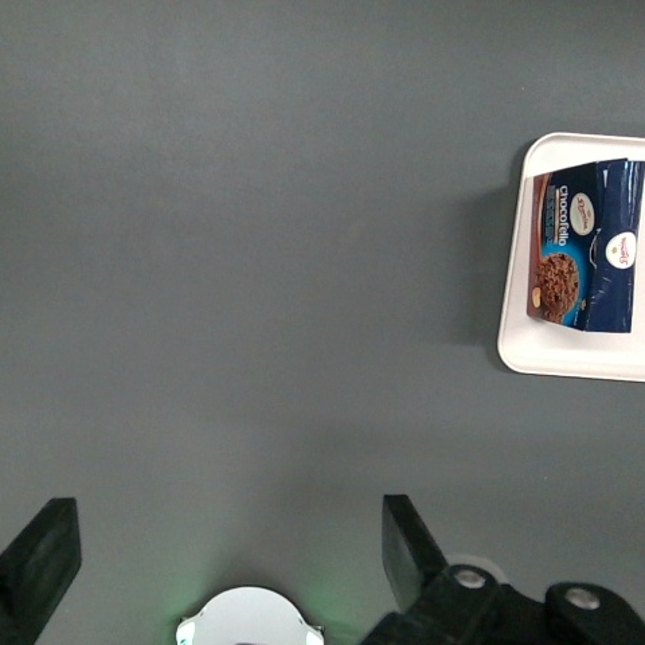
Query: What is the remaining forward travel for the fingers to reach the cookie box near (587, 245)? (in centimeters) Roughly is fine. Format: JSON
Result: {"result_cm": 31}
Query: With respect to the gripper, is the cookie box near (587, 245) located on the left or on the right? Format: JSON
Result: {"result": "right"}
